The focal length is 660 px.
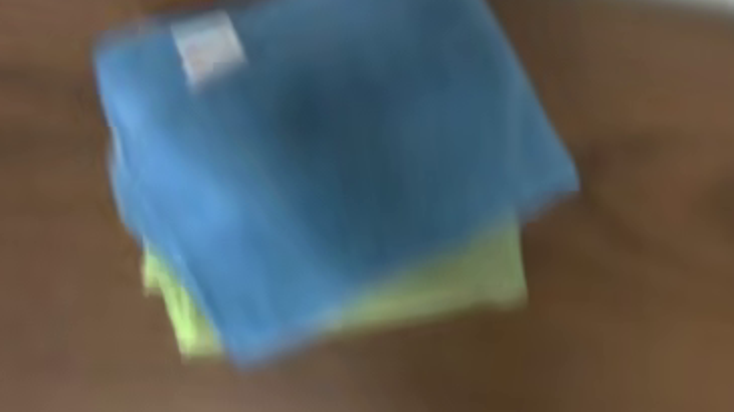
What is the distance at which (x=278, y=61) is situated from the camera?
0.784ft

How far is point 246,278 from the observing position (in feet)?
0.780

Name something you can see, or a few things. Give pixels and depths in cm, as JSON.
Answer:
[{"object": "small white label", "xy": [204, 55], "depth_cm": 23.9}, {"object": "folded lime-green cloth", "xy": [431, 288], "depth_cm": 27.2}]

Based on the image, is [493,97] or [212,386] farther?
[212,386]

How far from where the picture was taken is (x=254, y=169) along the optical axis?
0.772 ft

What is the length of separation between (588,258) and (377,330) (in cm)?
10.5

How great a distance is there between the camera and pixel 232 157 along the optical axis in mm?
235

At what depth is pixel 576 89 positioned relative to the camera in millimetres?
314

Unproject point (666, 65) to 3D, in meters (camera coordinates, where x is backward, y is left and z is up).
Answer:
(-0.319, -0.154, 0.073)

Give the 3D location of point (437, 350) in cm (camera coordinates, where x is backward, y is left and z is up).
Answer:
(-29.0, -3.2, -6.5)

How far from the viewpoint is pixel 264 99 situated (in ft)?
0.777

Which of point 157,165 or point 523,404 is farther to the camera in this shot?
point 523,404

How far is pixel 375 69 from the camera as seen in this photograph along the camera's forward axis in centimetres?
24.0

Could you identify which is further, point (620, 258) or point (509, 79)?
point (620, 258)

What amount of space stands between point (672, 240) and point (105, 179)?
26.0 cm

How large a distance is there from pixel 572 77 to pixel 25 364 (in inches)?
10.67

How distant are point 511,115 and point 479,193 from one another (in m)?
0.033

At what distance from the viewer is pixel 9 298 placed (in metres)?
0.288
